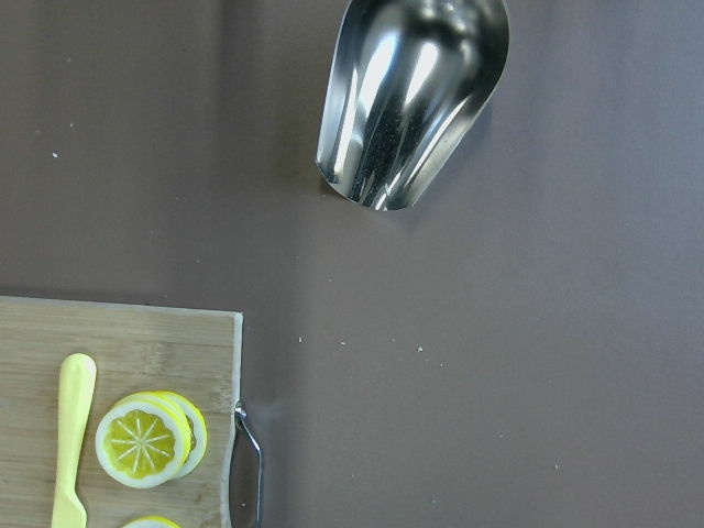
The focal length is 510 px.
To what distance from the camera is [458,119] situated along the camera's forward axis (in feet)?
1.00

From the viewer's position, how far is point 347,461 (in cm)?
35.0

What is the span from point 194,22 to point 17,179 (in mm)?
161

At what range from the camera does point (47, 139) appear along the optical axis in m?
0.34

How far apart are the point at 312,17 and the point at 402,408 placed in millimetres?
267

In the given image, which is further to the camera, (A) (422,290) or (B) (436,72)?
(A) (422,290)

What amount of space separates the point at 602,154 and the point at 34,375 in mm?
401

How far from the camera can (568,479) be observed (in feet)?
1.13

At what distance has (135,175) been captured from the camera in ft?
1.12

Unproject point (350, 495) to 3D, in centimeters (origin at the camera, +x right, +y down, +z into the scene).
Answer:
(-0.2, 16.1, 35.1)

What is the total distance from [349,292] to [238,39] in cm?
18.3

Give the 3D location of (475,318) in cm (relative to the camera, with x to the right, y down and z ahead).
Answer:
(8.2, 3.8, 34.1)

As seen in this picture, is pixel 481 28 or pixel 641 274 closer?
pixel 481 28

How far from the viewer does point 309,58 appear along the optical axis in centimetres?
33.4

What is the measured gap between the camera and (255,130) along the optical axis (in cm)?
33.8

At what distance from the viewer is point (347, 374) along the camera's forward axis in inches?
13.63

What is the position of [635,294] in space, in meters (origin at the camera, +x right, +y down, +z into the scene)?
(0.186, 0.021, 0.336)

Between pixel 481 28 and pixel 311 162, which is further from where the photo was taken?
pixel 311 162

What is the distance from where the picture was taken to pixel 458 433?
346mm

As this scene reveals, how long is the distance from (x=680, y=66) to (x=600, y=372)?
0.20 metres

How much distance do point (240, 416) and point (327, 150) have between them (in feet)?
0.60
